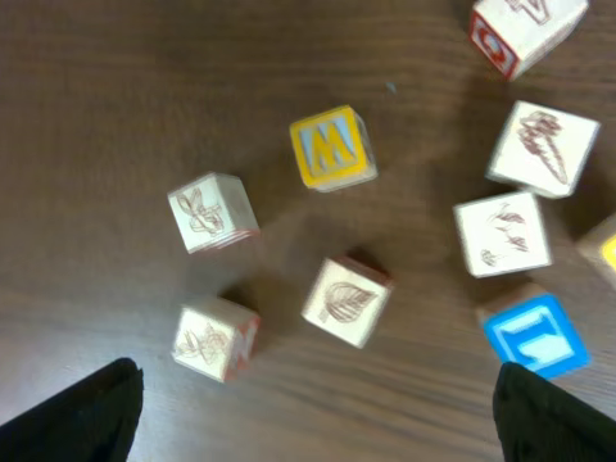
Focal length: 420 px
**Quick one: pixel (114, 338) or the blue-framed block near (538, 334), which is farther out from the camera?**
Pixel (114, 338).

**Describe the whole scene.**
Several small blocks are scattered over a dark brown surface, seen from above. Some show printed pictures such as a leaf, while others have coloured faces, including a yellow one with a letter and a blue one. Dark gripper fingers show at the two lower corners.

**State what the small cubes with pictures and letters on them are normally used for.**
They are normally used as toys for playing, stacking and learning letters.

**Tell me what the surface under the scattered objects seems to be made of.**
It seems to be made of dark brown wood.

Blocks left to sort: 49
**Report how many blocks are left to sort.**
49 blocks

